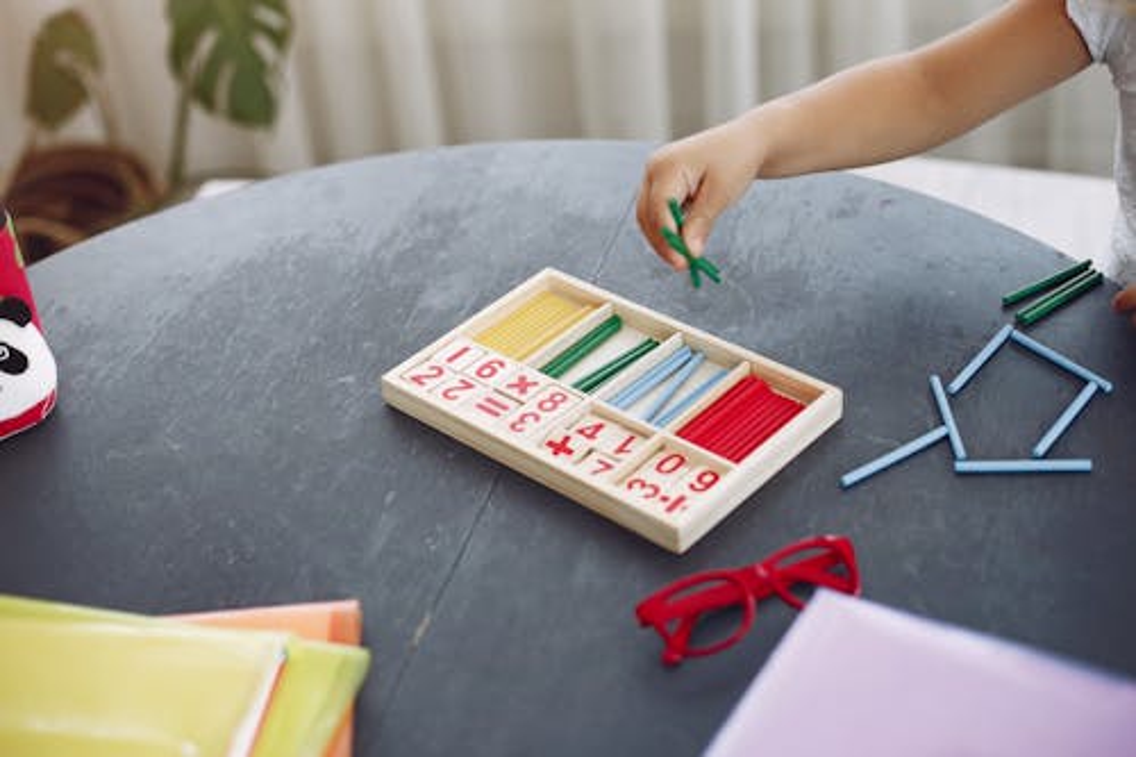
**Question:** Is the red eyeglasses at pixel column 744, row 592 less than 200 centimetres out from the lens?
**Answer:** yes

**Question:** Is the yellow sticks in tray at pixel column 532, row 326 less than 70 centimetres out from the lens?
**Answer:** no

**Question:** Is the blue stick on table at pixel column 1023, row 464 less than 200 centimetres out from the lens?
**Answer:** yes

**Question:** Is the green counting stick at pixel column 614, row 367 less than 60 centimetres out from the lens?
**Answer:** no

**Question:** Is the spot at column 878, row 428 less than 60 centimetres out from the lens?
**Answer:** no

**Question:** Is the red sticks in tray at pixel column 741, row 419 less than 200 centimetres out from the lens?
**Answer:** yes

